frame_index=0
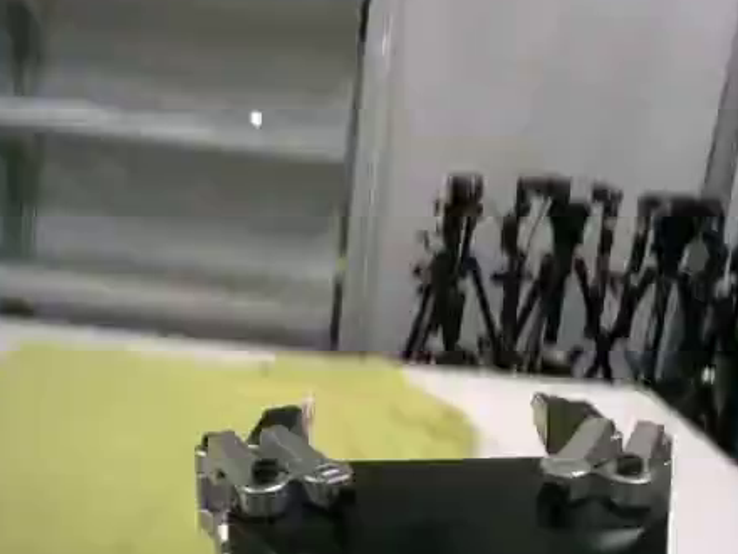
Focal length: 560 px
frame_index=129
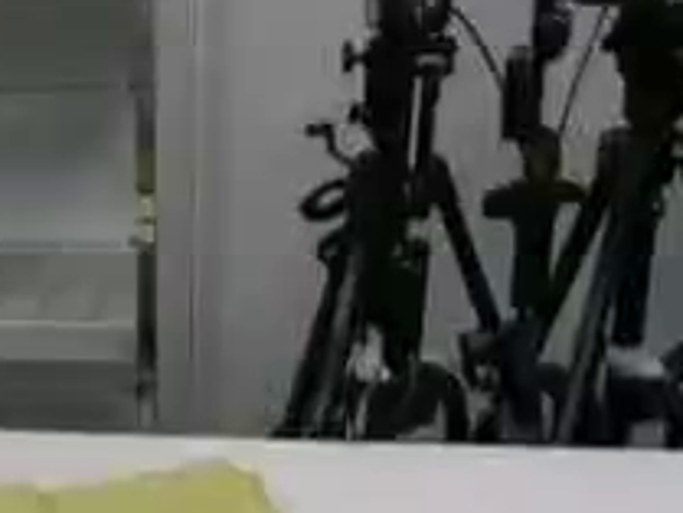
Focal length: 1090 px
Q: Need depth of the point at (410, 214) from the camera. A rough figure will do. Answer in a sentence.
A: It's roughly 1.1 metres from the lens.
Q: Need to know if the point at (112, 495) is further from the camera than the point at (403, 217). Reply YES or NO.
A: NO
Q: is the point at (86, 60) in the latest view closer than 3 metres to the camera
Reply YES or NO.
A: YES
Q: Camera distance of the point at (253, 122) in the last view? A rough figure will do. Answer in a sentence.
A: That's 1.6 metres.
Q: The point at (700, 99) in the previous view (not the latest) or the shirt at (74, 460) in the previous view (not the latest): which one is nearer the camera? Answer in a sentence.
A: The shirt at (74, 460) in the previous view (not the latest) is nearer.
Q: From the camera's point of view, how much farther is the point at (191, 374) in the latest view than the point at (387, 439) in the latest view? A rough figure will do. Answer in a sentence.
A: My estimate is 0.5 metres.
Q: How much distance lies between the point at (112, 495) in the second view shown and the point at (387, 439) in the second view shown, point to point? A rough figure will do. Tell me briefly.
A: About 0.6 metres.
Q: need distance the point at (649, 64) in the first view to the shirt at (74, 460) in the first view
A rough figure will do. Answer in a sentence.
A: My estimate is 1.8 metres.
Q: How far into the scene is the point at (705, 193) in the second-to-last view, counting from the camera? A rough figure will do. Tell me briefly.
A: About 1.7 metres.
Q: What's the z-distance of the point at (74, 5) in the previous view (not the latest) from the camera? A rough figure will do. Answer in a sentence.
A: Its depth is about 1.5 metres.
